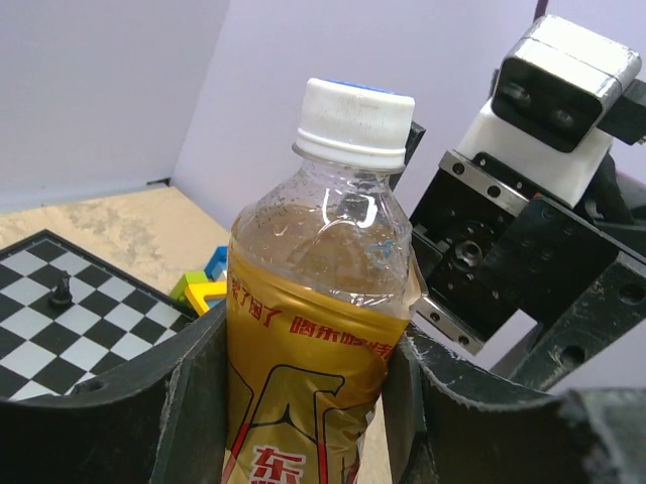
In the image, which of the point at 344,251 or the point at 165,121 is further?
the point at 165,121

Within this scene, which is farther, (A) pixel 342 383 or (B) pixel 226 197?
(B) pixel 226 197

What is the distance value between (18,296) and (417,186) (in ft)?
1.862

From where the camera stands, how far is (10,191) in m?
0.591

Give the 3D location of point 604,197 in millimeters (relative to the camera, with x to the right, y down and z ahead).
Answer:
(142, -25, 202)

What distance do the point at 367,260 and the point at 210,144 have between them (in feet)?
2.585

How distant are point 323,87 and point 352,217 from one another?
33 millimetres

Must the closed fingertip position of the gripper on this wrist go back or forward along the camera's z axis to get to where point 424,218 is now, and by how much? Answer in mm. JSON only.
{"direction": "forward", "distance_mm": 66}

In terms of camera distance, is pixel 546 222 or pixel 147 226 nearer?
pixel 546 222

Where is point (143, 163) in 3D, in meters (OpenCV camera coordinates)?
(-0.372, -0.163, 0.783)

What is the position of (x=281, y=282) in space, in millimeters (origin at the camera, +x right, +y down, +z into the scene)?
(-12, 9, 96)

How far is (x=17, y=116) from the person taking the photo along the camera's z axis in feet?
1.770

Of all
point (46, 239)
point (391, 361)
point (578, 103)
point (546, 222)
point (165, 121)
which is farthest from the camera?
point (165, 121)

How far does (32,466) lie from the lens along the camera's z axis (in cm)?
3.0

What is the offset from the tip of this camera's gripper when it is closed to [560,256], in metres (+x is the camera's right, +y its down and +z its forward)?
(0.108, -0.019, 0.021)

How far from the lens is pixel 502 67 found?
15.9 cm

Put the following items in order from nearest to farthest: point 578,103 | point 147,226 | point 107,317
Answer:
point 578,103
point 107,317
point 147,226

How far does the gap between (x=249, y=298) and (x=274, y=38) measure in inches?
28.15

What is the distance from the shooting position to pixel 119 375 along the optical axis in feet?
0.253

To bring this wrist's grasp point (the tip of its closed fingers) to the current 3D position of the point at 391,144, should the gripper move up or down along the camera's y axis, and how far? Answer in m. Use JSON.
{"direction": "up", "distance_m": 0.050}

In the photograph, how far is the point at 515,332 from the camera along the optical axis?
0.636m

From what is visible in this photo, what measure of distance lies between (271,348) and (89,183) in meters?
0.744

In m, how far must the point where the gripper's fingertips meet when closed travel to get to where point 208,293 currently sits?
0.445

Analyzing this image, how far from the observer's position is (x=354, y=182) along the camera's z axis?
0.346ft

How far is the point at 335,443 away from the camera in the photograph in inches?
4.24

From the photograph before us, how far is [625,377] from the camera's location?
1.874 ft

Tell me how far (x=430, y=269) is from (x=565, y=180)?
0.077 m
